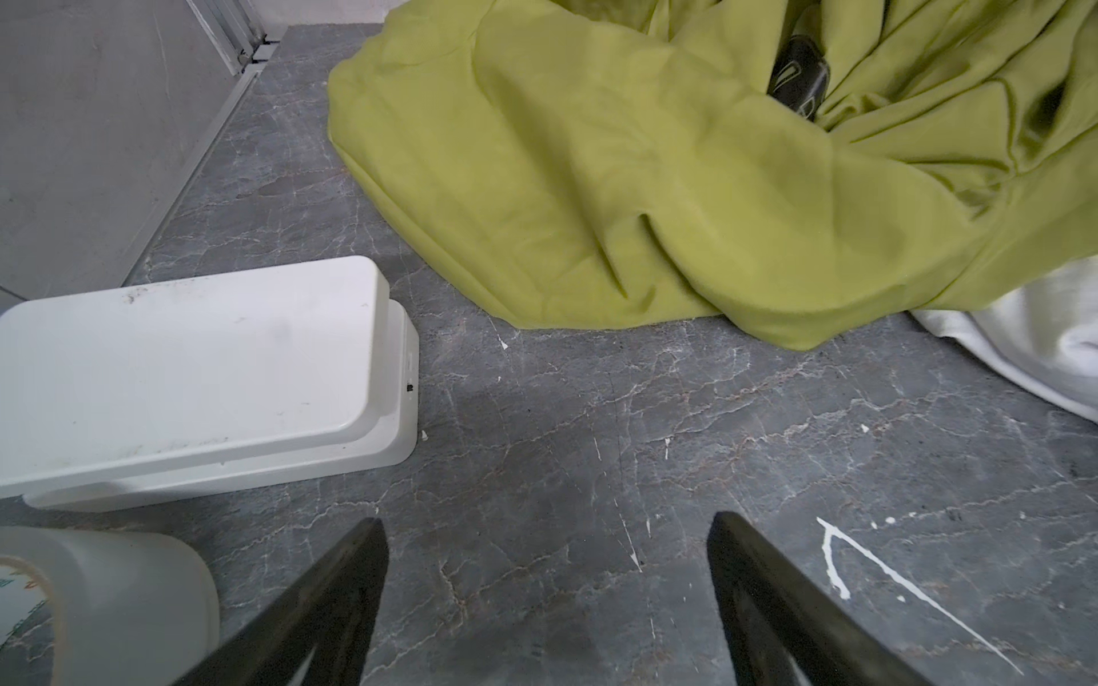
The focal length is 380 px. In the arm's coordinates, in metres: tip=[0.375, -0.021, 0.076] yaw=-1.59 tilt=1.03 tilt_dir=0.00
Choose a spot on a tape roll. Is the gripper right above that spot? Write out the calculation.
Tape roll: pixel (106, 594)
Spot straight below the gripper: (552, 563)
Error right in the image ≈ -0.134 m
Error up in the image ≈ -0.008 m
Image right, in the arm's axes = (cos(yaw), sin(yaw)) = (cos(-1.59), sin(-1.59)) = (-0.019, -1.000)
Image up, in the arm's axes = (-sin(yaw), cos(yaw)) = (1.000, -0.019)
Move = error right × image right + error up × image up = -0.134 × (-0.019, -1.000) + (-0.008) × (1.000, -0.019) = (-0.005, 0.134) m
Target = tip + move = (0.375, -0.021) + (-0.005, 0.134) = (0.370, 0.113) m
Length of the move = √((-0.005)² + 0.134²) = 0.134 m
Lined up (within 0.02 m)? 0.134 ≥ 0.02, so no
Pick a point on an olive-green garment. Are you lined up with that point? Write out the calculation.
Olive-green garment: pixel (624, 178)
Spot straight below the gripper: (552, 563)
Error right in the image ≈ 0.033 m
Error up in the image ≈ 0.121 m
Image right, in the arm's axes = (cos(yaw), sin(yaw)) = (cos(-1.59), sin(-1.59)) = (-0.019, -1.000)
Image up, in the arm's axes = (-sin(yaw), cos(yaw)) = (1.000, -0.019)
Move = error right × image right + error up × image up = 0.033 × (-0.019, -1.000) + 0.121 × (1.000, -0.019) = (0.120, -0.035) m
Target = tip + move = (0.375, -0.021) + (0.120, -0.035) = (0.495, -0.056) m
Length of the move = √(0.120² + (-0.035)²) = 0.125 m
Lined up (within 0.02 m)? 0.125 ≥ 0.02, so no
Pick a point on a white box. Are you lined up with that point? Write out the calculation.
White box: pixel (195, 379)
Spot straight below the gripper: (552, 563)
Error right in the image ≈ -0.119 m
Error up in the image ≈ 0.050 m
Image right, in the arm's axes = (cos(yaw), sin(yaw)) = (cos(-1.59), sin(-1.59)) = (-0.019, -1.000)
Image up, in the arm's axes = (-sin(yaw), cos(yaw)) = (1.000, -0.019)
Move = error right × image right + error up × image up = -0.119 × (-0.019, -1.000) + 0.050 × (1.000, -0.019) = (0.052, 0.118) m
Target = tip + move = (0.375, -0.021) + (0.052, 0.118) = (0.427, 0.097) m
Length of the move = √(0.052² + 0.118²) = 0.129 m
Lined up (within 0.02 m)? 0.129 ≥ 0.02, so no
